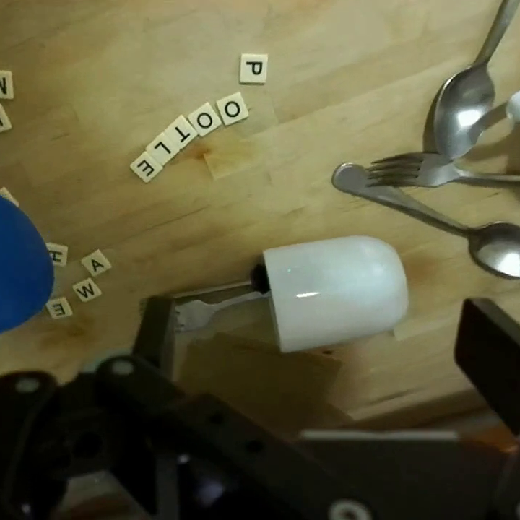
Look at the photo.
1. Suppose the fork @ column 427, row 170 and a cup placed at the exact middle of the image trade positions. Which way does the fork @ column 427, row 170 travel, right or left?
left
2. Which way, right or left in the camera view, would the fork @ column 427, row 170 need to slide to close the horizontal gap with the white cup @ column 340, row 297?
left
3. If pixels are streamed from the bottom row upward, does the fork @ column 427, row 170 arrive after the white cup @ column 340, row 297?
yes
